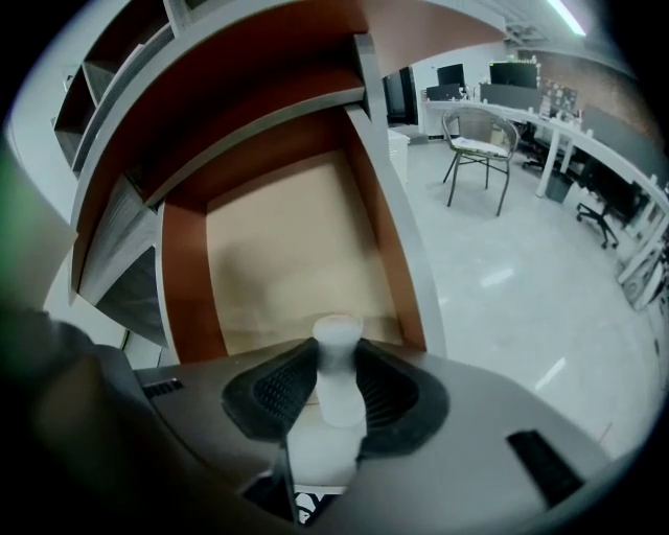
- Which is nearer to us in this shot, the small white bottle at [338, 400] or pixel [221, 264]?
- the small white bottle at [338, 400]
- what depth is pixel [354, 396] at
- 10.0 cm
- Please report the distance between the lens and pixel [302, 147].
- 11.5 cm
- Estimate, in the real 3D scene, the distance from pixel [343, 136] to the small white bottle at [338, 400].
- 20.7 cm
